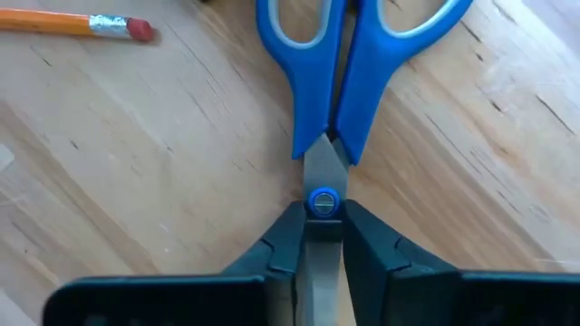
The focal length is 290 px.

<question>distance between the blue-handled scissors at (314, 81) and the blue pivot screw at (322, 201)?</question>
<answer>roughly 1.6in</answer>
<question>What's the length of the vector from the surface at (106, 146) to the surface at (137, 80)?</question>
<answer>Roughly 1.1in.</answer>
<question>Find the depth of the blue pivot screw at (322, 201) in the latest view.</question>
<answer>It's roughly 4.0in from the lens.</answer>
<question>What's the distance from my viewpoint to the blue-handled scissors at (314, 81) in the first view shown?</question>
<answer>About 3.8in from the camera.</answer>
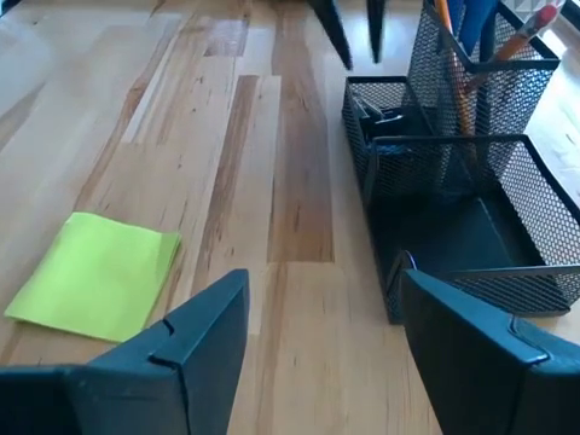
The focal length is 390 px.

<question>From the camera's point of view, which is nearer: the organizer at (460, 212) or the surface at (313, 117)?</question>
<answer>The organizer at (460, 212) is nearer the lens.</answer>
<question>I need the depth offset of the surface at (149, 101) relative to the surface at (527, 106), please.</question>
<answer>Approximately 4.1in.</answer>
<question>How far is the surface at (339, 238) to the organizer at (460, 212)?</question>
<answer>Somewhere around 3.6in.</answer>
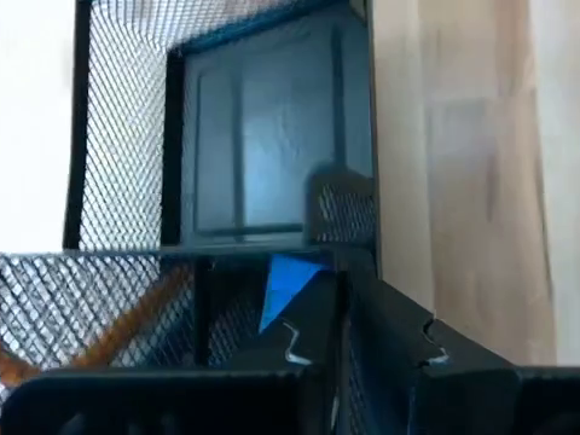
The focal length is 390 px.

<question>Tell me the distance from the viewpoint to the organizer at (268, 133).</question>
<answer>About 7.6in.</answer>
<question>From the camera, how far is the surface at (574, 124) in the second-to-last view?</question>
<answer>It's roughly 13.6in from the lens.</answer>
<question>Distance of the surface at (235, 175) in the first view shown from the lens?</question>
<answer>It's 4.4in away.</answer>
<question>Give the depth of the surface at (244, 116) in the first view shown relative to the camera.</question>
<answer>Estimated at 4.4in.</answer>
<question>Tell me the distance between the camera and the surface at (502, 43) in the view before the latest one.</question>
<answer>It's 10.3in away.</answer>
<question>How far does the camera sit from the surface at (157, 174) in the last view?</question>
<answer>Approximately 8.3in.</answer>
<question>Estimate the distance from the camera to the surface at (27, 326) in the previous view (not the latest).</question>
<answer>Approximately 8.5in.</answer>
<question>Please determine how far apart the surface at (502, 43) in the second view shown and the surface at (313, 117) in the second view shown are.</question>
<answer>Straight line: 6.0in.</answer>
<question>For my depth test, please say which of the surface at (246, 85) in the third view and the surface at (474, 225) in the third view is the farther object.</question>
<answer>The surface at (246, 85) in the third view sits farther back.</answer>
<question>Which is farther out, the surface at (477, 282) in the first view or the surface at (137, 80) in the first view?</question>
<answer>The surface at (137, 80) in the first view.</answer>
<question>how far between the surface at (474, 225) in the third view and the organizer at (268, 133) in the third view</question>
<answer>Close to 4.1in.</answer>
